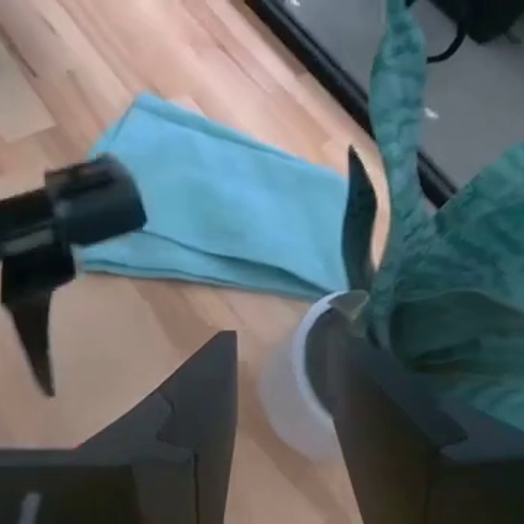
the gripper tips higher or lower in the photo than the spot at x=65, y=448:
Higher.
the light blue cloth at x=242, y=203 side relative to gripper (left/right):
Left.
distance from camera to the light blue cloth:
37.4 centimetres.
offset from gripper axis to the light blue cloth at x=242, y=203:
Left 1.2 centimetres / down 3.0 centimetres.
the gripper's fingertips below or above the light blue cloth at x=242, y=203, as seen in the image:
Below.
